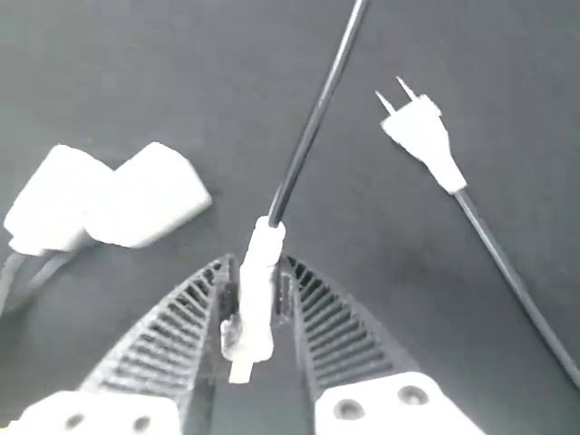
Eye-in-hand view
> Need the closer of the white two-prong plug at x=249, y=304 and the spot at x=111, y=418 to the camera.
The spot at x=111, y=418.
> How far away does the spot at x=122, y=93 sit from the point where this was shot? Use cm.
~24.4 centimetres.
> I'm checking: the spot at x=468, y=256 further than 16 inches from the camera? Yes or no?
No.
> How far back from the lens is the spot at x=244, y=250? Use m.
~0.208 metres.
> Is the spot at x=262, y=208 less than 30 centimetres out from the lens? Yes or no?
Yes.
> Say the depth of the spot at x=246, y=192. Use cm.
~21.6 centimetres.
